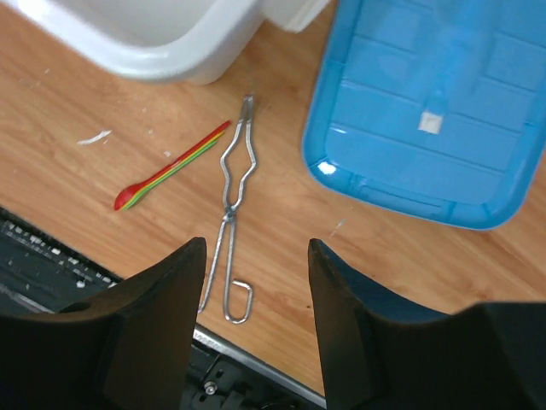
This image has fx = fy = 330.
**Question:** If this photo were cropped to just its right half, would most of the white tub at (147, 25) survive the crop?
**Answer:** no

**Question:** In which direction, left or right, would the white tub at (147, 25) travel across the frame if it were brought toward the middle?
**Answer:** right

